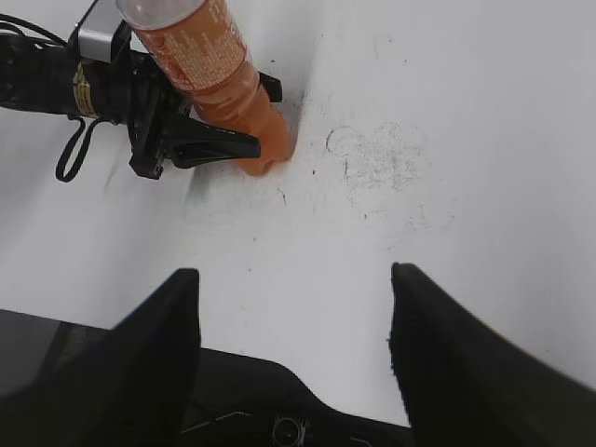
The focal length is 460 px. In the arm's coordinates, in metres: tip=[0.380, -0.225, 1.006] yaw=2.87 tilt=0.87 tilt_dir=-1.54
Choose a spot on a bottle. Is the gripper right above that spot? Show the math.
Bottle: pixel (209, 71)
Spot straight below the gripper: (397, 359)
Gap right in the image ≈ -0.082 m
Gap up in the image ≈ 0.162 m
Image right, in the arm's axes = (cos(yaw), sin(yaw)) = (cos(2.87), sin(2.87)) = (-0.963, 0.268)
Image up, in the arm's axes = (-sin(yaw), cos(yaw)) = (-0.268, -0.963)
Move = gap right × image right + gap up × image up = -0.082 × (-0.963, 0.268) + 0.162 × (-0.268, -0.963) = (0.036, -0.178) m
Target = tip + move = (0.380, -0.225) + (0.036, -0.178) = (0.416, -0.403) m
Distance to move = √(0.036² + (-0.178)²) = 0.182 m
Lined up (within 0.02 m)? 0.182 ≥ 0.02, so no
